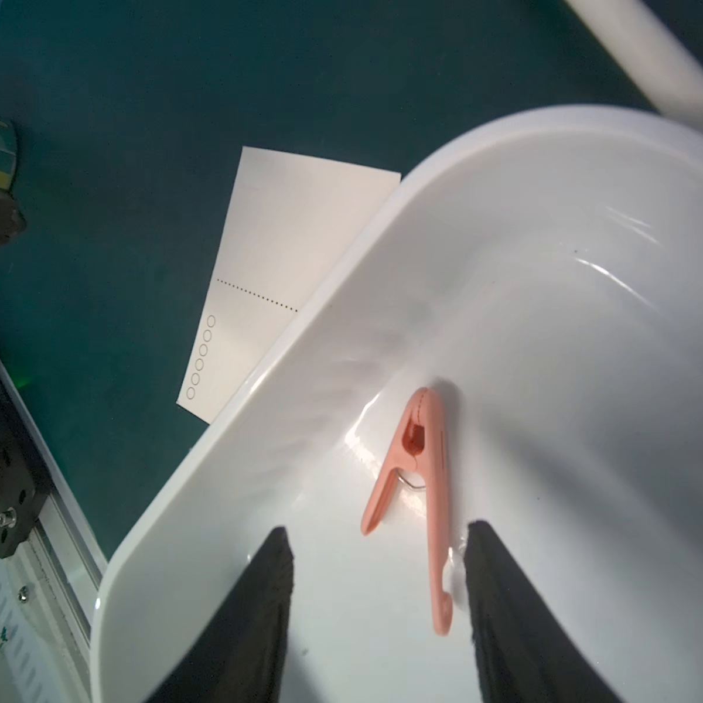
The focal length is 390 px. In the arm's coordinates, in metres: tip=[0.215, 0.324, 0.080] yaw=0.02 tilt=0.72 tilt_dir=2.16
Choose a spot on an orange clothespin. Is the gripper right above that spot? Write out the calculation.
Orange clothespin: pixel (418, 450)
Going straight down, the gripper lands at: (435, 498)
Offset right in the picture ≈ -0.007 m
Offset up in the picture ≈ 0.015 m
Picture right, in the arm's axes = (cos(yaw), sin(yaw)) = (cos(0.02), sin(0.02)) = (1.000, 0.020)
Picture up, in the arm's axes = (-sin(yaw), cos(yaw)) = (-0.020, 1.000)
Move = offset right · picture right + offset up · picture up = -0.007 · (1.000, 0.020) + 0.015 · (-0.020, 1.000) = (-0.007, 0.015) m
Goal = tip + move = (0.215, 0.324) + (-0.007, 0.015) = (0.208, 0.339) m
Distance to move = √((-0.007)² + 0.015²) = 0.017 m
Lined up (within 0.02 m)? 0.017 < 0.02, so yes
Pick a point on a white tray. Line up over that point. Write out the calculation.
White tray: pixel (668, 333)
Going straight down, the gripper lands at: (435, 498)
Offset right in the picture ≈ 0.074 m
Offset up in the picture ≈ 0.054 m
Picture right, in the arm's axes = (cos(yaw), sin(yaw)) = (cos(0.02), sin(0.02)) = (1.000, 0.020)
Picture up, in the arm's axes = (-sin(yaw), cos(yaw)) = (-0.020, 1.000)
Move = offset right · picture right + offset up · picture up = 0.074 · (1.000, 0.020) + 0.054 · (-0.020, 1.000) = (0.073, 0.055) m
Goal = tip + move = (0.215, 0.324) + (0.073, 0.055) = (0.288, 0.379) m
Distance to move = √(0.073² + 0.055²) = 0.091 m
Lined up before moving (within 0.02 m)? 0.091 ≥ 0.02, so no
